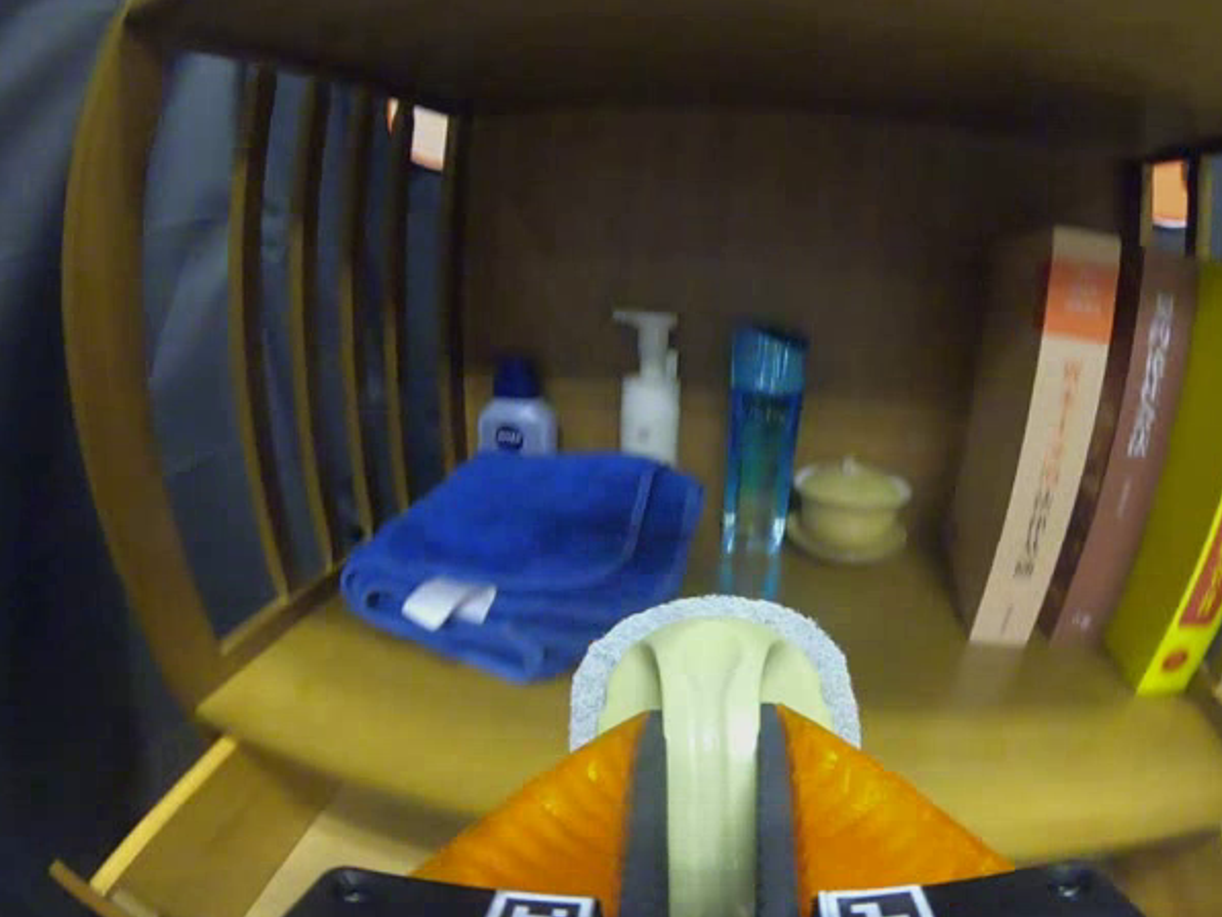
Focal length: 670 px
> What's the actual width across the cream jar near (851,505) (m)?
0.085
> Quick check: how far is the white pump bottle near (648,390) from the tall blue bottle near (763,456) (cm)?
10.3
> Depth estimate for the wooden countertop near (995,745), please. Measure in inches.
11.3
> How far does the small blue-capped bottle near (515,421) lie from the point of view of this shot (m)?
0.512
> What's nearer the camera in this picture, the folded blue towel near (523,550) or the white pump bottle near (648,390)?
folded blue towel
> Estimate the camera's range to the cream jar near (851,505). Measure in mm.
457
